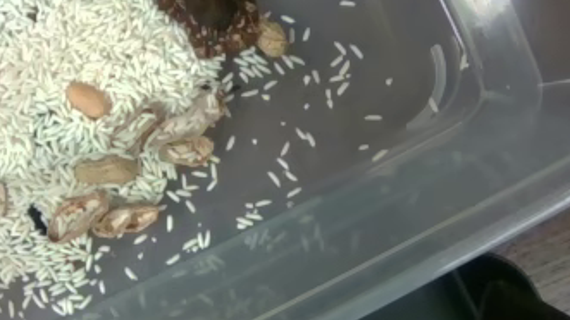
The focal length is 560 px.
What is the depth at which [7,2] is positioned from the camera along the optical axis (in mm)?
216

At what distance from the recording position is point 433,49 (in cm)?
25.0

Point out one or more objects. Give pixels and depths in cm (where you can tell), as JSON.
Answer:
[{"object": "clear tub", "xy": [557, 0]}, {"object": "rice scraps", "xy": [59, 86], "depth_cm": 21.9}]

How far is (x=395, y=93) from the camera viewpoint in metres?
0.248

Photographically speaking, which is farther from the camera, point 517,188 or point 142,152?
point 142,152

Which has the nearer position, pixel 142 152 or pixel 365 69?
pixel 142 152

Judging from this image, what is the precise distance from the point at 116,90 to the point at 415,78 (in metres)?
0.128

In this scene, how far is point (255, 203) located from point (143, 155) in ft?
0.167

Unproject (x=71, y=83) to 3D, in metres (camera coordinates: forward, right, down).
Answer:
(0.220, -0.088, -0.031)

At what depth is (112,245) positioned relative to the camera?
0.227 metres

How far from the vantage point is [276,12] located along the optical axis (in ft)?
0.778

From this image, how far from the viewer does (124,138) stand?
22.3cm

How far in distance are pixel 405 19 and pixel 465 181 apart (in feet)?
0.240

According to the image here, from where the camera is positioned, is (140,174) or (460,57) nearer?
(140,174)

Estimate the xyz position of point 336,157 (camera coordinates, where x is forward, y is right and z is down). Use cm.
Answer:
(24.4, 2.1, -0.2)

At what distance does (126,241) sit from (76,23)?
93 millimetres

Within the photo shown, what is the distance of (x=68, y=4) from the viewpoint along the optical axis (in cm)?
22.0

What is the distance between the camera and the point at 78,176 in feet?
0.723
